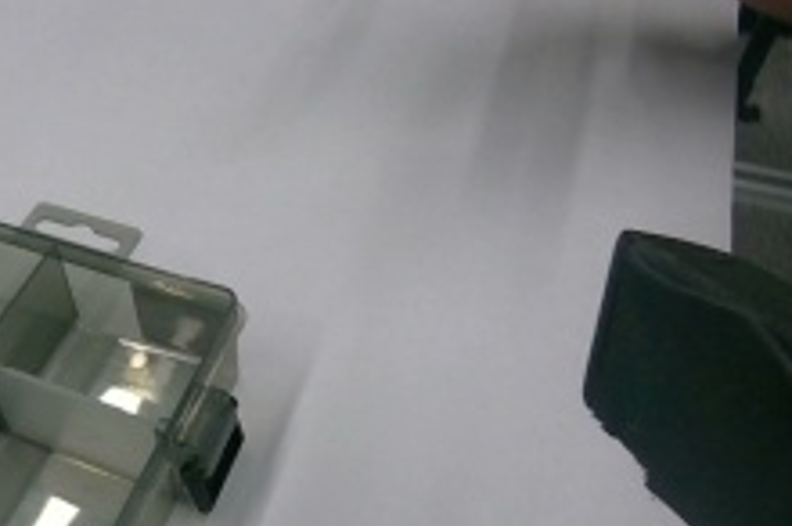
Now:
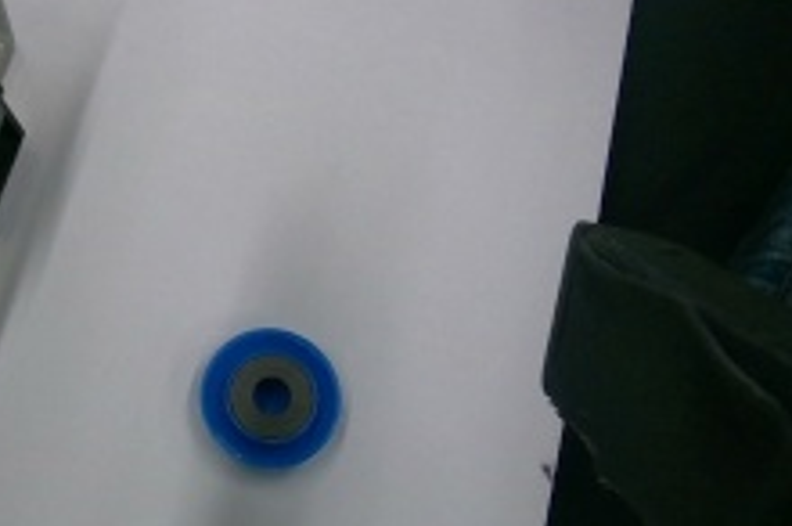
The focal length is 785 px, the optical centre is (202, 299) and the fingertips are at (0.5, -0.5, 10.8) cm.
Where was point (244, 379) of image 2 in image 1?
out of view
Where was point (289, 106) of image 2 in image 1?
[446, 423]
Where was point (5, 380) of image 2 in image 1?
out of view
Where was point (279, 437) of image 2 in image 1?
out of view
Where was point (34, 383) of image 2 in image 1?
out of view
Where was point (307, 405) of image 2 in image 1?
out of view
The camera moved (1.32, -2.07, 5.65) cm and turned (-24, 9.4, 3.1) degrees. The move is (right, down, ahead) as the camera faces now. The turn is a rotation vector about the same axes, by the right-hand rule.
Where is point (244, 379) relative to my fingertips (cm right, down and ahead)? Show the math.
Match in image 1: out of view, so can't triangulate
Depth: about 16.6 cm
Right of the camera = (x - centre x) * depth / focal length = (244 - 202) * 16.6 / 785 = 0.9 cm
Down from the camera = (y - centre y) * depth / focal length = (379 - 299) * 16.6 / 785 = 1.7 cm
Offset = (right, down, depth) - fingertips = (0.9, 1.7, 16.6) - (0.5, -0.5, 10.8) = (0.4, 2.2, 5.8) cm
Between the fingers? no
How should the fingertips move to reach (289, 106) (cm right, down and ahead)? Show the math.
Match in image 1: (446, 423)
Lens distortion: small, but the shift is too small to rely on once the turn is undone
Depth: about 19.0 cm
Right of the camera = (x - centre x) * depth / focal length = (289 - 202) * 19.0 / 785 = 2.1 cm
Down from the camera = (y - centre y) * depth / focal length = (106 - 299) * 19.0 / 785 = -4.7 cm
Offset = (right, down, depth) - fingertips = (2.1, -4.7, 19.0) - (0.5, -0.5, 10.8) = (1.6, -4.2, 8.2) cm
Between the fingers? no
